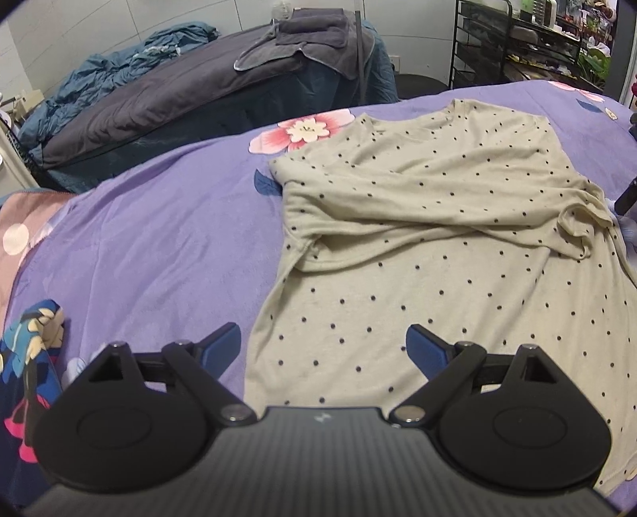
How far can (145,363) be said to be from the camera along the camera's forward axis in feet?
0.27

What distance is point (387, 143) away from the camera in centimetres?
36.8

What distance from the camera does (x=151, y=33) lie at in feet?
3.46

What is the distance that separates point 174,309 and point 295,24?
838 mm

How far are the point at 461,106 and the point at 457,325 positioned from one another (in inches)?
14.22

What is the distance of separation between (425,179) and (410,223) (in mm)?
70

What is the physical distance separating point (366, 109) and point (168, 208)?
34.2 cm

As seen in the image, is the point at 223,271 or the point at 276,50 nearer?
the point at 223,271

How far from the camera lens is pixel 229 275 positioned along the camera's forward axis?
286 millimetres

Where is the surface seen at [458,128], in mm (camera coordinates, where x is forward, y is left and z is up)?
(381, -206, 192)

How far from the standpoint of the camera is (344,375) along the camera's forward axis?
216 millimetres

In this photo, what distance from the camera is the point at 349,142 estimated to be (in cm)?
38.4

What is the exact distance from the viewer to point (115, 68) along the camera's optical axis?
0.95 m

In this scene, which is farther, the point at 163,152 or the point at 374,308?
the point at 163,152

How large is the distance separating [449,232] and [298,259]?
15.4 centimetres

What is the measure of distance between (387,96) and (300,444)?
1009 millimetres

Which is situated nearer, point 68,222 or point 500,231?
point 500,231

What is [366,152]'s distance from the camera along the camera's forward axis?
1.180 feet

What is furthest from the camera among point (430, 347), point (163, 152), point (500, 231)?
point (163, 152)

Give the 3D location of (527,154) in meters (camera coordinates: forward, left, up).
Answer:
(0.316, -0.282, 0.140)

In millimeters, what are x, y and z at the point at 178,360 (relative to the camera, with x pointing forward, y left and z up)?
(82, 45, -33)

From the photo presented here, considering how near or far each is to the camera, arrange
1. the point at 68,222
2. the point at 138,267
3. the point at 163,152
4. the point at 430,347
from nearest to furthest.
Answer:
the point at 430,347 → the point at 138,267 → the point at 68,222 → the point at 163,152

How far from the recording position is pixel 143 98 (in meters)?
0.76
